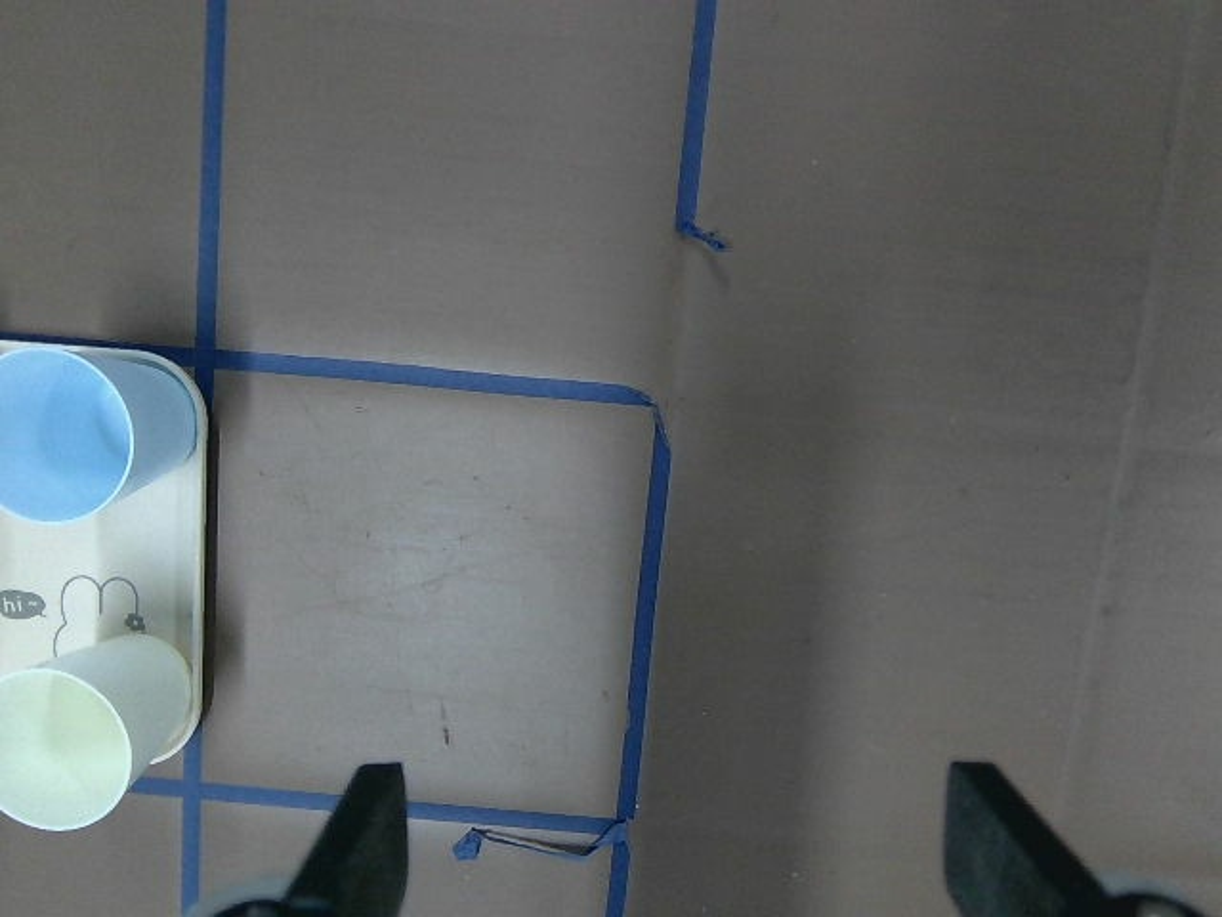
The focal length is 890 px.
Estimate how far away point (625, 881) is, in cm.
49.3
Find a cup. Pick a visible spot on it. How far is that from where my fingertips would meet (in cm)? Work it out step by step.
Where the fingertips would meet: at (684, 779), depth: about 16.0 cm
Cup: at (58, 759), depth: about 43.9 cm
Ahead = object depth - fingertip depth = 43.9 - 16.0 = 27.9 cm
Right of the fingertips: about -29.0 cm
Down from the fingertips: about 9.1 cm
Distance = sqrt(ahead^2 + right^2 + down^2) = sqrt(27.9^2 + (-29.0)^2 + 9.1^2) = 41.3 cm
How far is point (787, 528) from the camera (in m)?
0.466
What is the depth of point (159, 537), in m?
0.470
